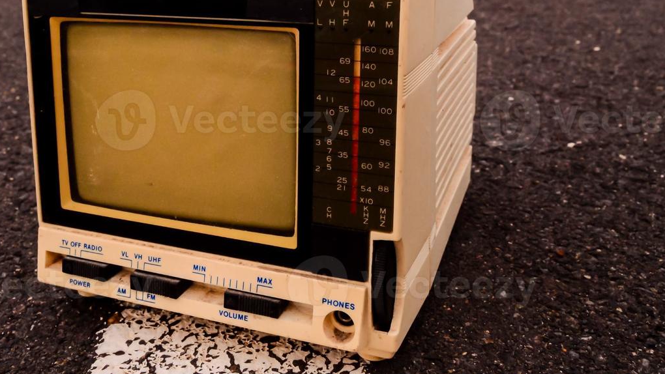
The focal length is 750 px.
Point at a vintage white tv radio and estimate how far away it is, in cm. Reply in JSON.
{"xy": [254, 139], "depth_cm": 31.4}
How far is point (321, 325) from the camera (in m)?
0.299
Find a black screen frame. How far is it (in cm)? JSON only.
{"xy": [190, 10], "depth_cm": 29.8}
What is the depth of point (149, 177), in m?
0.334
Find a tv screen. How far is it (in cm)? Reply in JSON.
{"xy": [180, 124], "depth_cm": 32.2}
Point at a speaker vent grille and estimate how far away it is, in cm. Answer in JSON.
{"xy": [454, 103], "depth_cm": 37.0}
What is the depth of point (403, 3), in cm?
26.8
